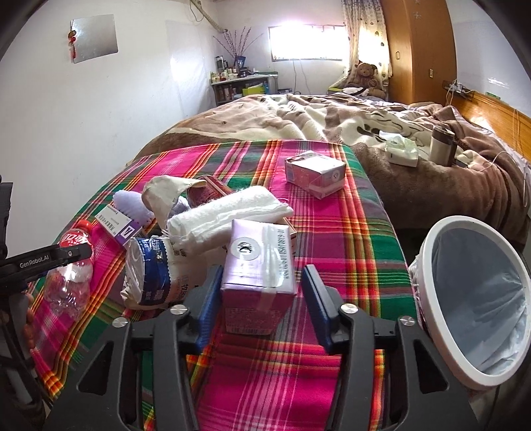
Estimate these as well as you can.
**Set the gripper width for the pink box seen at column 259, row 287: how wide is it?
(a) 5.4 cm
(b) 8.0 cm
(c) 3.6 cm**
(c) 3.6 cm

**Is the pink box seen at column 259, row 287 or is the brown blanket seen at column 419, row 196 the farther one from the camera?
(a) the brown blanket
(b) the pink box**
(a) the brown blanket

